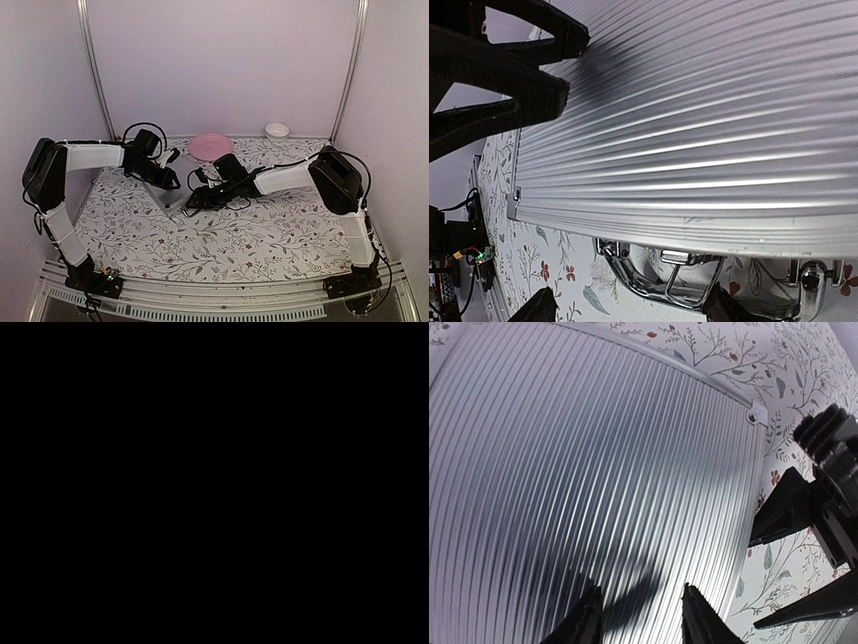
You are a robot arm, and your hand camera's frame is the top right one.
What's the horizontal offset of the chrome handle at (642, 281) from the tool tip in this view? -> 0.8 cm right
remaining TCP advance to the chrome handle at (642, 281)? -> about 2.9 cm
